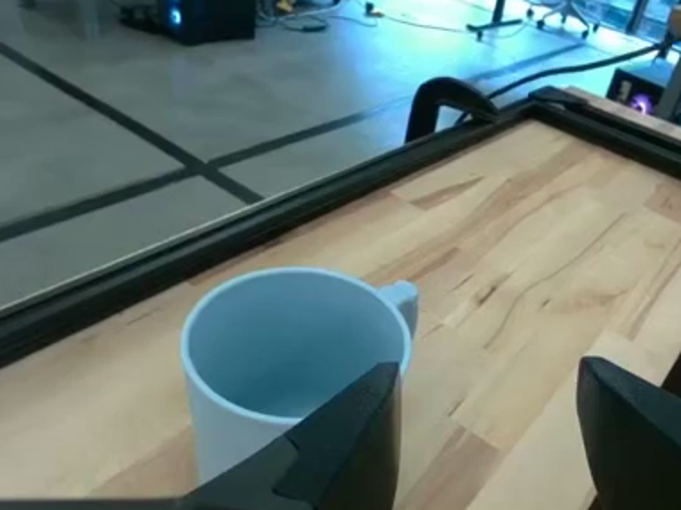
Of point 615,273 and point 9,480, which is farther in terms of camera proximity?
point 615,273

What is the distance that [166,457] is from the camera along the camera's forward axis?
285 millimetres

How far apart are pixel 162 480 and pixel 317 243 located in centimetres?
20.9

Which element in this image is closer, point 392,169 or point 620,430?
point 620,430

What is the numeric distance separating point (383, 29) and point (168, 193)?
2478 mm

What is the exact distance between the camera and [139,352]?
339 mm

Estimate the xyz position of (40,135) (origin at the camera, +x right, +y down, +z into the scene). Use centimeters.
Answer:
(-105.2, -42.1, 228.1)

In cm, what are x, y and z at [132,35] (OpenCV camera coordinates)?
(-105.0, -112.9, 324.8)

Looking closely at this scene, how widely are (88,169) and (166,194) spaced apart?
0.29 meters

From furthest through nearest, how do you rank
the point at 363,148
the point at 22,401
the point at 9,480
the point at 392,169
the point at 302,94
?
1. the point at 302,94
2. the point at 363,148
3. the point at 392,169
4. the point at 22,401
5. the point at 9,480

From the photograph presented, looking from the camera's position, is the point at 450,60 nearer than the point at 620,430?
No

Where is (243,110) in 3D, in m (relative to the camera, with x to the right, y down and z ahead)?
(-0.404, -0.622, 2.645)

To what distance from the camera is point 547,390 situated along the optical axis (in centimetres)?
33.6

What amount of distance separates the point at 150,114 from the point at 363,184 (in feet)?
7.29

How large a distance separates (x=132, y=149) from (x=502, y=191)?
195.4 centimetres

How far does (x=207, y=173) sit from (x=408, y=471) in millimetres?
1994

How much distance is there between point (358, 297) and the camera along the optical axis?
25.8 cm

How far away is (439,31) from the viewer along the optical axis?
161.54 inches

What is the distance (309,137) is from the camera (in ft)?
8.22

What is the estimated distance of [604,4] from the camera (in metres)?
4.05

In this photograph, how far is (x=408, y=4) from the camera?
4459mm

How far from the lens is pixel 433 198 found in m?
0.52

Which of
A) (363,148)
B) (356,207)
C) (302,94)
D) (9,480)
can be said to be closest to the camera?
(9,480)
